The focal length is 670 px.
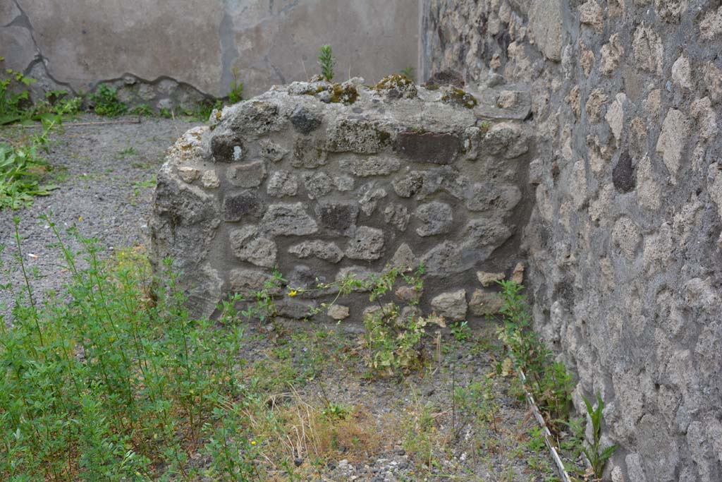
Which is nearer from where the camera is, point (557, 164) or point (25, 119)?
point (557, 164)

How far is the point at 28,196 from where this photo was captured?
468 cm

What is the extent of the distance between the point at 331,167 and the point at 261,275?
2.11ft

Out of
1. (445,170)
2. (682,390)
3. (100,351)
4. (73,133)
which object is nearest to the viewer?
(682,390)

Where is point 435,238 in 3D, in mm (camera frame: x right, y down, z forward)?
(354, -13, 3211)

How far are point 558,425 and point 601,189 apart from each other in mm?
960

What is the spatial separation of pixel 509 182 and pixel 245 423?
5.19ft

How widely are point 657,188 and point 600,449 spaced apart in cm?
96

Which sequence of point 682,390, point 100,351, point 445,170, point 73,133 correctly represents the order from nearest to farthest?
point 682,390, point 100,351, point 445,170, point 73,133

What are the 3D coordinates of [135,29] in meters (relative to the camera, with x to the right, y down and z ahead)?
(-2.18, -2.03, 6.50)

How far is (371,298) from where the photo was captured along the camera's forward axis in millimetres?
3135

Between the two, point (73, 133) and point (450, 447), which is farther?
point (73, 133)

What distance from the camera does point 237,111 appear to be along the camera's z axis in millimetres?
3121

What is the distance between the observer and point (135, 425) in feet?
8.43

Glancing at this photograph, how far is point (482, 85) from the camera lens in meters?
3.38

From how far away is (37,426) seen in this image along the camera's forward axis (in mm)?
2250

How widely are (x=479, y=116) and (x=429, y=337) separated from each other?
42.7 inches

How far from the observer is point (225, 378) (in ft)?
9.29

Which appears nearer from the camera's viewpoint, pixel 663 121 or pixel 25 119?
pixel 663 121

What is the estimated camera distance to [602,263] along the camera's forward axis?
2.32 m

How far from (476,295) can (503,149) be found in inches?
28.1

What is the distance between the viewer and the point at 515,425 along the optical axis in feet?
8.75

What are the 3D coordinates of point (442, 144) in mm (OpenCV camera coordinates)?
(372, -441, 3078)
